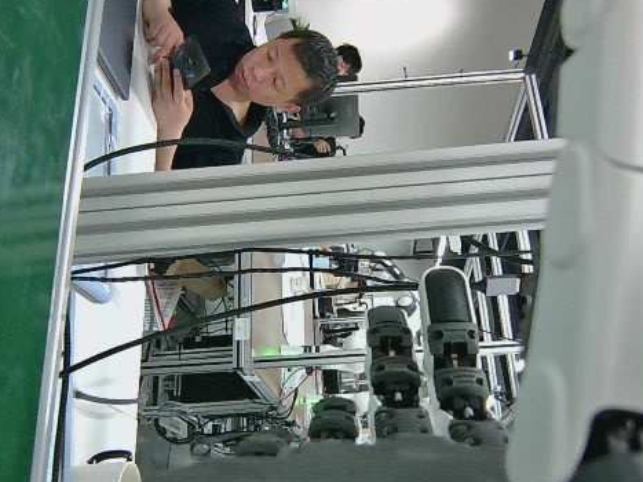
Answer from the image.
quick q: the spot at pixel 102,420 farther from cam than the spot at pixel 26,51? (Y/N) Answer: Y.
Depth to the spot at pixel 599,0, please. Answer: Roughly 0.075 m.
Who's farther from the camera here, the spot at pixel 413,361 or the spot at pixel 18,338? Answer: The spot at pixel 18,338.
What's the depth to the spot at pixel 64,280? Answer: Roughly 0.310 m.
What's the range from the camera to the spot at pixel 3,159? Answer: Roughly 0.268 m.
